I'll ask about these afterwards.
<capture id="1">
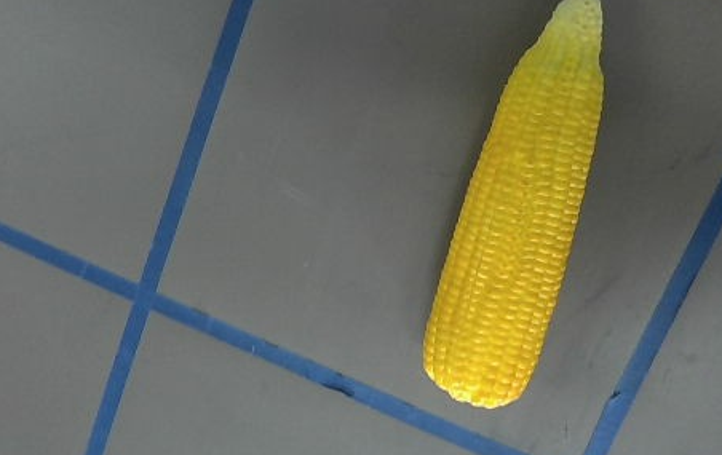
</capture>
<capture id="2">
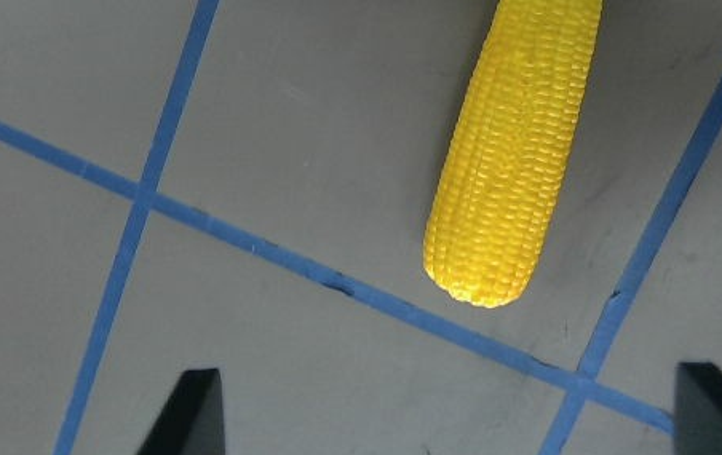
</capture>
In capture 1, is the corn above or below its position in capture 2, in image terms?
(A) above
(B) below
B
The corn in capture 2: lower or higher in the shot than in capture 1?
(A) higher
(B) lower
A
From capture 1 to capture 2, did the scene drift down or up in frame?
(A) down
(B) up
B
